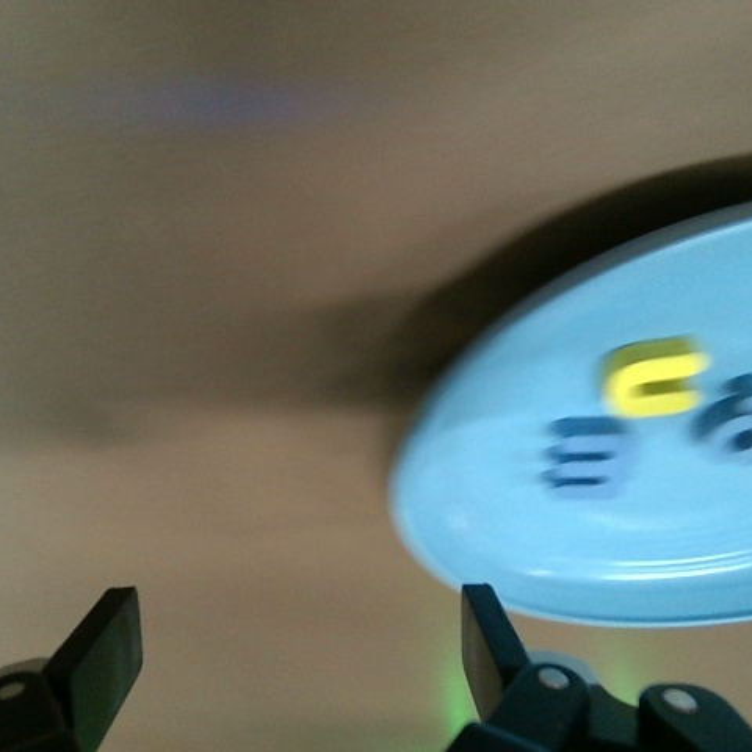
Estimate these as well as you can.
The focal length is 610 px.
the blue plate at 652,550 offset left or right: right 13 cm
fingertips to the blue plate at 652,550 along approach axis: 7 cm
